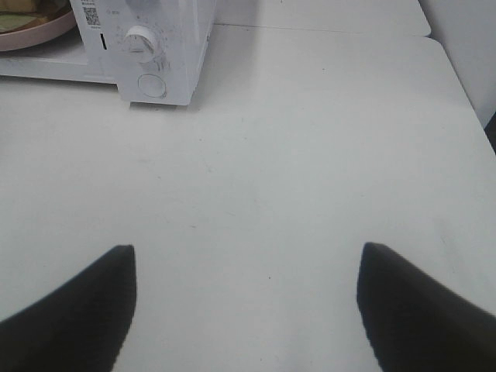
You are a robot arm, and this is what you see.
Measure the sideways offset of the round button near <152, 85> from the jaws. Answer in centimeters. No need to be exact. Use signs: + is right. -11
How should the TCP move, along its own three axes, to reach the microwave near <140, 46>? Answer in centimeters. No need to be exact. Positive means right and up and forward. [-11, 5, 36]
Along the gripper's pointing direction, how far is the fingertip plane from the round button near <152, 85>? Answer in centimeters. No need to be exact. 40
